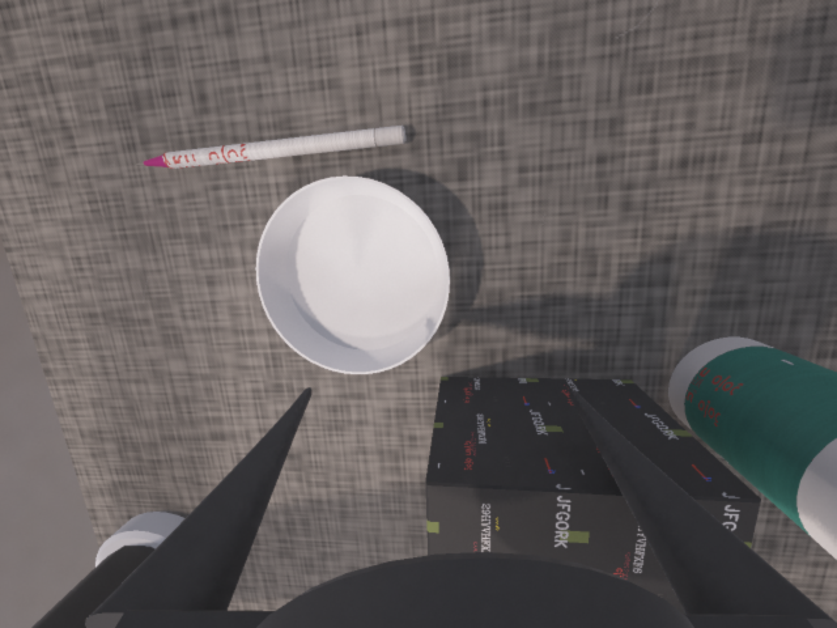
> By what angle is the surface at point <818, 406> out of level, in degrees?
90
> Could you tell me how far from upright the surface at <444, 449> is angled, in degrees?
0
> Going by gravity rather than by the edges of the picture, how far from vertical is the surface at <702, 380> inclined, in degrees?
0
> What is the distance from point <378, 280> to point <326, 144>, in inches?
3
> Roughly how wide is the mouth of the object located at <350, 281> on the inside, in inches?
4
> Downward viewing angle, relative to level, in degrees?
75
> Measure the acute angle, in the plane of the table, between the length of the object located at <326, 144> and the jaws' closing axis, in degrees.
5
